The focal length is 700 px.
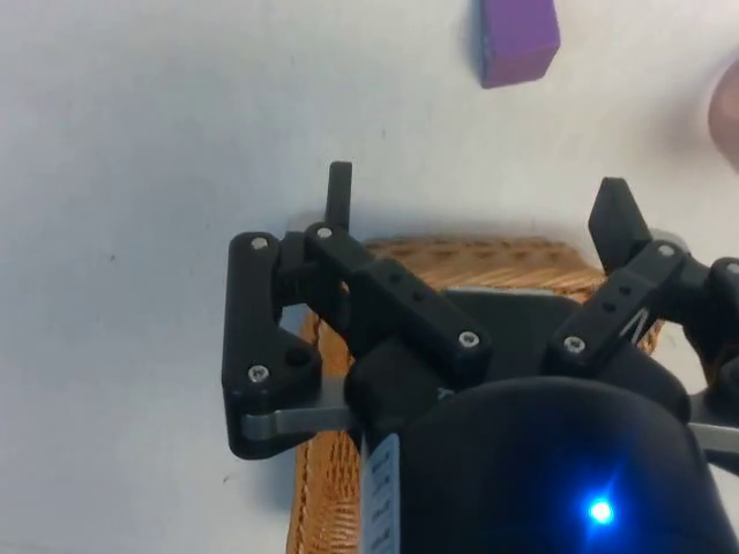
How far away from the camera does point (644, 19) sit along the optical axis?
326 millimetres

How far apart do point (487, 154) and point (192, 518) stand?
1.279 feet

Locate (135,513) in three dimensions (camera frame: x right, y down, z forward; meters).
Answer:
(-0.188, 0.179, 0.565)

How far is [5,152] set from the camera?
0.35 m

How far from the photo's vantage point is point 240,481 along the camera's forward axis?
54.7 centimetres

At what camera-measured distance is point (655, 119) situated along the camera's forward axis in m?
0.36

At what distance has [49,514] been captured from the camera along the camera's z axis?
1.831 ft

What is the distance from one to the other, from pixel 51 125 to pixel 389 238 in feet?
0.60

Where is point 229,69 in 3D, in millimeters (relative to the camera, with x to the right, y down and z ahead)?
(-66, -103, 330)

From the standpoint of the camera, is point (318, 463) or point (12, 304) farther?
point (318, 463)

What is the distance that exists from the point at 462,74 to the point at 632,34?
0.262 ft

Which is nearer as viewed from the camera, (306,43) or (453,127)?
(306,43)

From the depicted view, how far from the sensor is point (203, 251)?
39.7 centimetres

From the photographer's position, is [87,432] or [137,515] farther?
[137,515]

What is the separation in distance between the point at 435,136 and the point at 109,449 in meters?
0.33

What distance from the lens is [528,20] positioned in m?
0.30

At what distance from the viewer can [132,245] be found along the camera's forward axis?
1.286 ft
